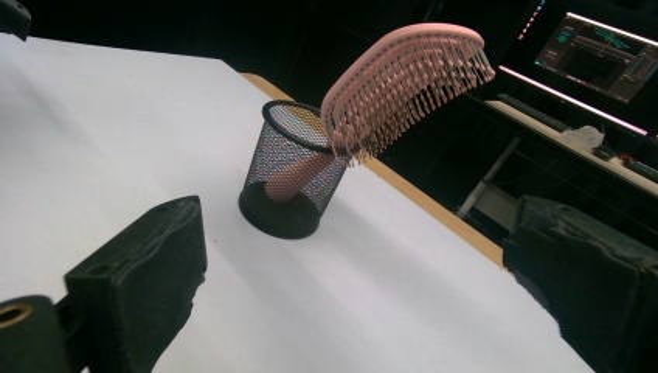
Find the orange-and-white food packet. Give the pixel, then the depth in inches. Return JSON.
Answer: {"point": null, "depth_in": null}
Work out how far the cup is from the camera's viewpoint. Give it in inches. Return JSON.
Answer: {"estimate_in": 10.8}
Give the pixel coordinates of the brush. Return JSON.
Answer: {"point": [404, 81]}
In this picture, how far from the camera is the lit monitor? Give it in inches. Return JSON.
Answer: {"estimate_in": 49.1}
